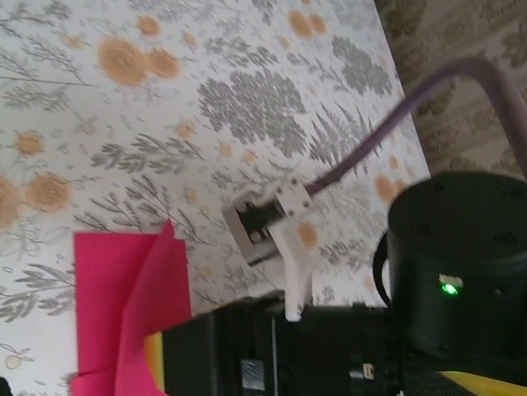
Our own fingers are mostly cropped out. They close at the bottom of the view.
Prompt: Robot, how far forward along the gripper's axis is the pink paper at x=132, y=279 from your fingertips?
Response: around 7.9 in

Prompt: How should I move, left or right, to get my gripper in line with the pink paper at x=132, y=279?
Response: left

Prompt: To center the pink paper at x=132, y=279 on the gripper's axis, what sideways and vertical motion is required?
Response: left by 2.4 in, then down by 3.6 in

